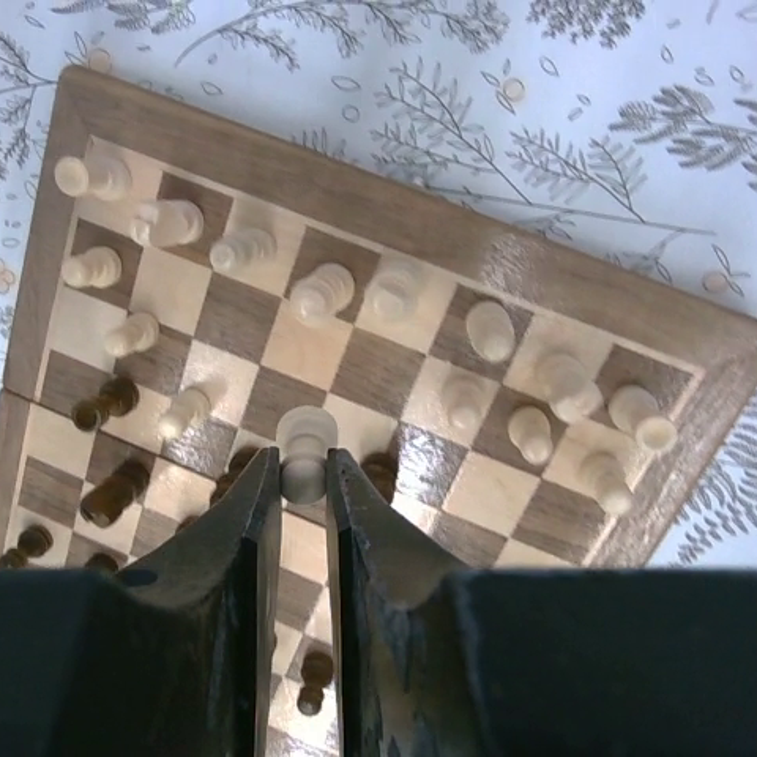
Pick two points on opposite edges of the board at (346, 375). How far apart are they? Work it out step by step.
True size ~ 29.3 cm
Edge pixels: (16, 314), (718, 445)
Apparent size = sqrt((718 - 16)**2 + (445 - 314)**2) = 714 px
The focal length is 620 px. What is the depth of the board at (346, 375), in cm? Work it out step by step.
Depth = focal length * true size / apparent size = 620 * 29.3 / 714 = 25.4 cm
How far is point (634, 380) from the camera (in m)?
0.230
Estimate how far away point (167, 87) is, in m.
0.257
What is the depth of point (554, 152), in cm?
23.5
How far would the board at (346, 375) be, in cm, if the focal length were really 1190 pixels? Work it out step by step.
Depth = focal length * true size / apparent size = 1190 * 29.3 / 714 = 48.8 cm
